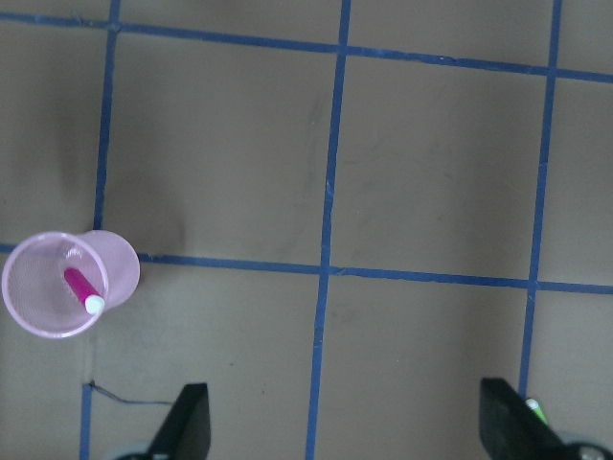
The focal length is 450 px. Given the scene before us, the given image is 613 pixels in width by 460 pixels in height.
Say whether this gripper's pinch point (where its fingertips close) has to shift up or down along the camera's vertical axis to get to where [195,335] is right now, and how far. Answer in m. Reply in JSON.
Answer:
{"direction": "down", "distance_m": 0.057}

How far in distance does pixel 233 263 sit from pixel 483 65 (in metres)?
0.350

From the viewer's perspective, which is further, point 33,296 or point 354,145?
point 354,145

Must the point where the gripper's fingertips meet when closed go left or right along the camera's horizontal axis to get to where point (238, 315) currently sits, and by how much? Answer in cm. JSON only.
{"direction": "left", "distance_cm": 8.9}

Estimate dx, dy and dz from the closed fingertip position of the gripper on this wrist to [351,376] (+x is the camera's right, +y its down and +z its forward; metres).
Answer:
(0.036, 0.105, 0.335)

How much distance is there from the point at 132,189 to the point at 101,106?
0.303 ft

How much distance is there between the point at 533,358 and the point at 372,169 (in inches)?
11.15

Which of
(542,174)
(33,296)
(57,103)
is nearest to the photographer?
(33,296)

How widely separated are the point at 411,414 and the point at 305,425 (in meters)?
0.120

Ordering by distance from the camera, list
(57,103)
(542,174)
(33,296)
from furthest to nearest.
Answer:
(542,174), (57,103), (33,296)

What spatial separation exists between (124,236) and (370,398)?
12.70 inches

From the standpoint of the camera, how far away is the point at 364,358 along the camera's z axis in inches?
19.51

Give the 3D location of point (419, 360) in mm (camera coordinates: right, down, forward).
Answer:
(124, 146, 499)

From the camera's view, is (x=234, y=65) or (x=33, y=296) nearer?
(x=33, y=296)

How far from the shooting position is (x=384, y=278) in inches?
19.43

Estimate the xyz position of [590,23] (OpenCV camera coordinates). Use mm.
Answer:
(316, -232, 496)

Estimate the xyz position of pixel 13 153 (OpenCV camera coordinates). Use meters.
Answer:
(-0.310, -0.080, 0.467)

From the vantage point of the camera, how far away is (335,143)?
1.591 feet

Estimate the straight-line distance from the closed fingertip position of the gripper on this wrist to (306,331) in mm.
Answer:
335

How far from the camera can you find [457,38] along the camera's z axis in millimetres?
488

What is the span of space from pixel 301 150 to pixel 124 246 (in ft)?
0.688

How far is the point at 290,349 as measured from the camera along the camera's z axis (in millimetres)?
491

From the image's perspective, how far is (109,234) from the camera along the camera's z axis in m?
0.466

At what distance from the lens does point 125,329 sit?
1.576ft

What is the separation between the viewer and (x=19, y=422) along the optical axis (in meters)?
0.478

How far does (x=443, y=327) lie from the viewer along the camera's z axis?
0.499 meters

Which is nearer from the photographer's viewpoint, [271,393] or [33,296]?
[33,296]
